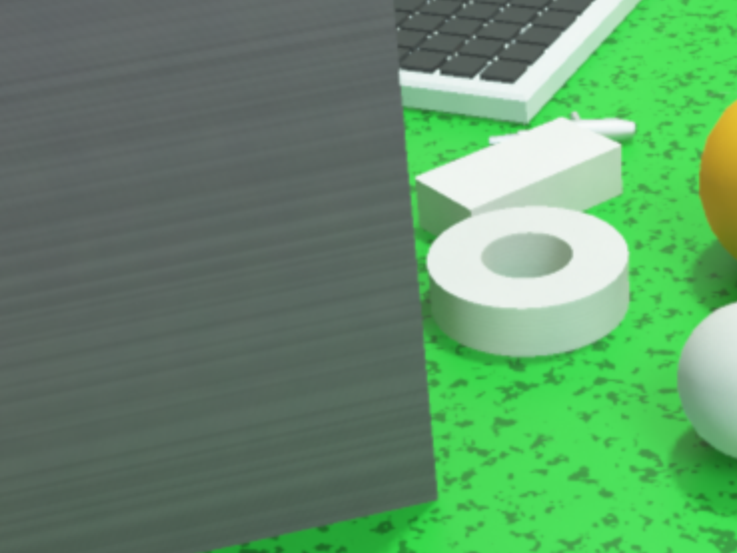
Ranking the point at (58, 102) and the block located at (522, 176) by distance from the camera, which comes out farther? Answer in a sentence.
The block located at (522, 176) is further.
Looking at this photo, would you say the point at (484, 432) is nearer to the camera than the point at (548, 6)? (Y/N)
Y
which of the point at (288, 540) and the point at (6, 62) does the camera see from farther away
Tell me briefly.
Farther: the point at (288, 540)
